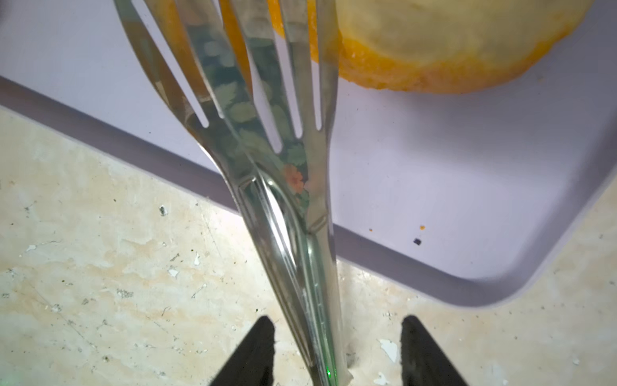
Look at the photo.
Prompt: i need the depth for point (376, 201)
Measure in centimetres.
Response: 14.9

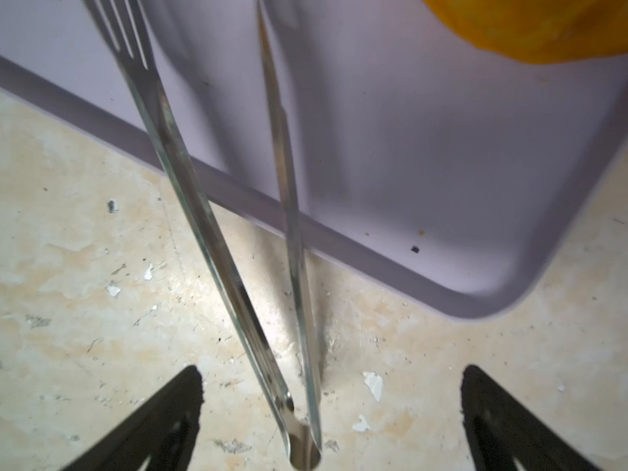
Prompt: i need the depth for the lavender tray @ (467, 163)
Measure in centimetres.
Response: 13.0

